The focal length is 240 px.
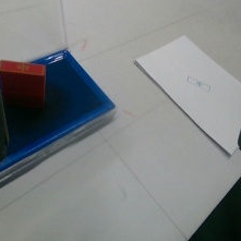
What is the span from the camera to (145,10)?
0.351 meters

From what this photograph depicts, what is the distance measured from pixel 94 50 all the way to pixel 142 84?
0.070m

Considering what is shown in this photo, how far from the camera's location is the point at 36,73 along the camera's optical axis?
0.172 meters

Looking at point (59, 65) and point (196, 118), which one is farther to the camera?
point (196, 118)

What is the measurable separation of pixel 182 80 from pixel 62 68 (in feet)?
0.475

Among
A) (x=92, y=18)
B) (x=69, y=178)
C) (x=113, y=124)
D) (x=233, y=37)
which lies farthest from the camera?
(x=233, y=37)

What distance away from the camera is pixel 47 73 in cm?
22.3

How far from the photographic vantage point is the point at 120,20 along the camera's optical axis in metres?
0.322

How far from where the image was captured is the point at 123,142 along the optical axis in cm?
22.4

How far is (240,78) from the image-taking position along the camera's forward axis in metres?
0.327

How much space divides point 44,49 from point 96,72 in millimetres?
63

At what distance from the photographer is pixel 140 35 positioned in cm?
31.6

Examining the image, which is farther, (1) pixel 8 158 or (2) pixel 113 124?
(2) pixel 113 124

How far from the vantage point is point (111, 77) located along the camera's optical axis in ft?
0.860

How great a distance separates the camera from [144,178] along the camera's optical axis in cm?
21.1

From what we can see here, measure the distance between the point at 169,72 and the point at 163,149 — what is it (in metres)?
0.106

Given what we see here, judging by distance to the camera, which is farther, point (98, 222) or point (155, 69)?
point (155, 69)

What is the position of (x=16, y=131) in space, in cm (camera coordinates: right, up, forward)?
(-8.3, -0.9, 18.4)

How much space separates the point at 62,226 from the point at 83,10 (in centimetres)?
26.5

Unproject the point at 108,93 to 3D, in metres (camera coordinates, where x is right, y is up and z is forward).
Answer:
(-0.013, 0.029, 0.250)

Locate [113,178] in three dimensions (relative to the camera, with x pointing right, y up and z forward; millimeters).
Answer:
(-6, -49, 202)

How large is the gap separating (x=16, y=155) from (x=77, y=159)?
5.1cm

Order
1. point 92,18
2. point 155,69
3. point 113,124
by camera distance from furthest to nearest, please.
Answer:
point 92,18 > point 155,69 > point 113,124
